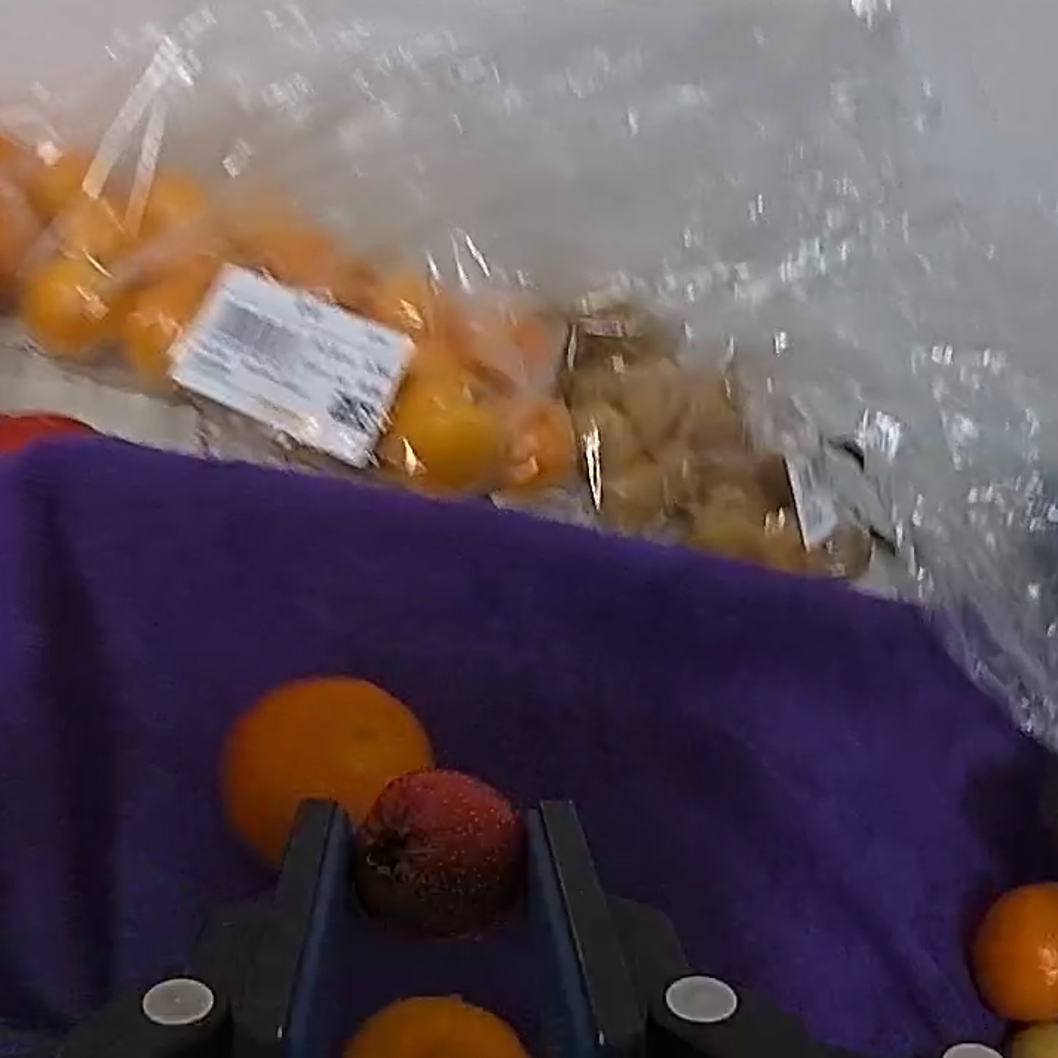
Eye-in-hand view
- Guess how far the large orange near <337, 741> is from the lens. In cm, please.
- 16.0 centimeters.
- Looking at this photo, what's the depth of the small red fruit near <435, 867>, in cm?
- 11.4 centimeters.
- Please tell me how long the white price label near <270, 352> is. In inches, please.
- 2.3 inches.
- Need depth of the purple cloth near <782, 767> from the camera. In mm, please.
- 241 millimeters.
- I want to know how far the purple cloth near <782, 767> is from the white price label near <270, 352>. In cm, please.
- 18.2 centimeters.
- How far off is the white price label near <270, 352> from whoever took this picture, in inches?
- 9.3 inches.
